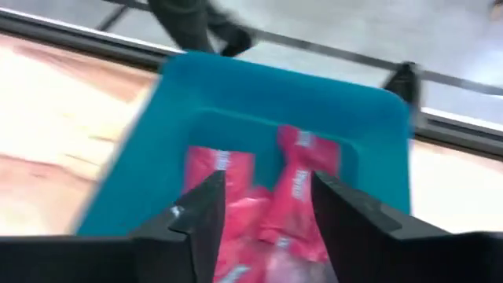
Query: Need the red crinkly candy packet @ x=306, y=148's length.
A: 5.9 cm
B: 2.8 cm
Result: A
